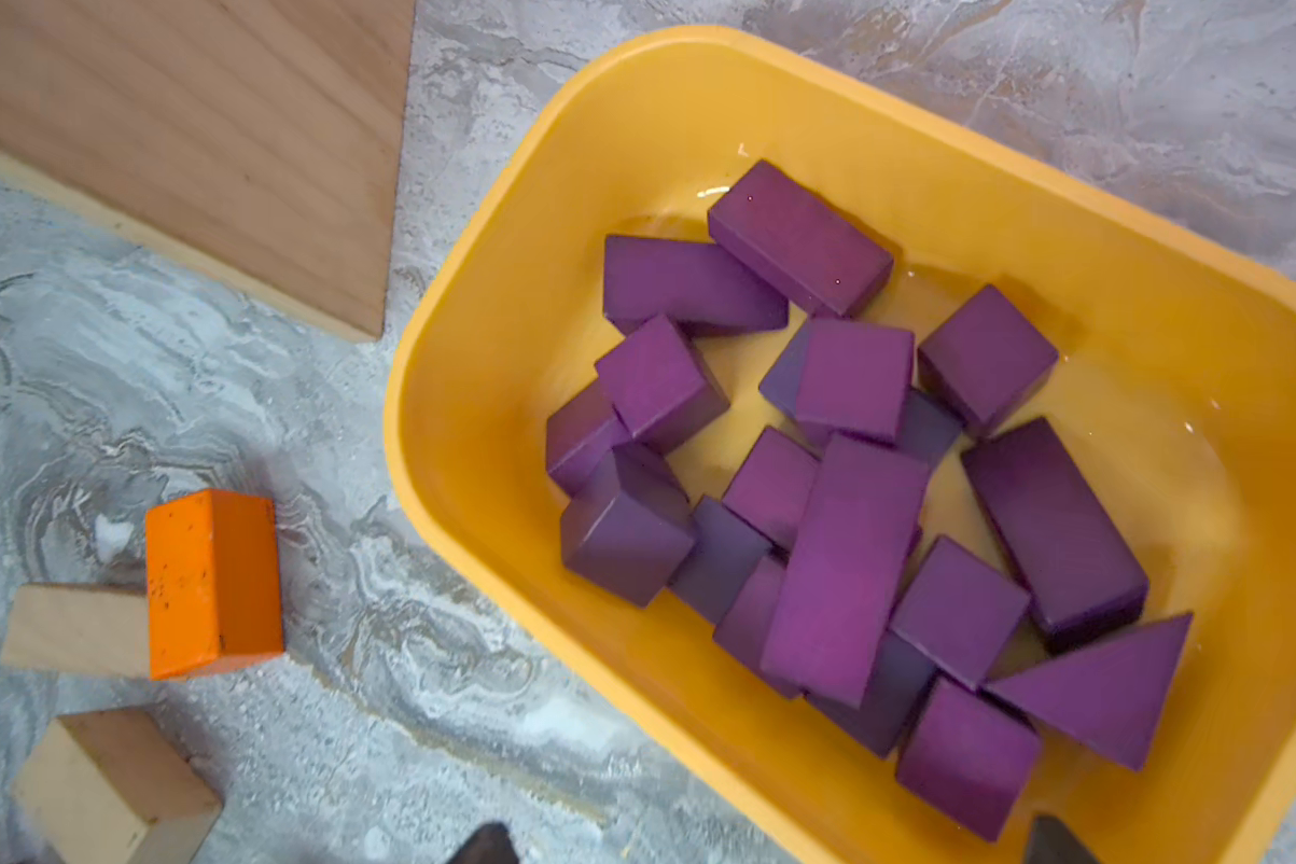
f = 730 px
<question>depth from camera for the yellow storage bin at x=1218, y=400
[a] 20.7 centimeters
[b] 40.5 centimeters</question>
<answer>a</answer>
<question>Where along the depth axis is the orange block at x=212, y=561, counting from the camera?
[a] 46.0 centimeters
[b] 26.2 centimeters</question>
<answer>b</answer>
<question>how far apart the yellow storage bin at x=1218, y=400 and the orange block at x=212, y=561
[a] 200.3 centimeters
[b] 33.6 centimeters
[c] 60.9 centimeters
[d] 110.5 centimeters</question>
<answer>b</answer>
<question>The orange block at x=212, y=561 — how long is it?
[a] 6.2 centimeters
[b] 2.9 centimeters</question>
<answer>a</answer>
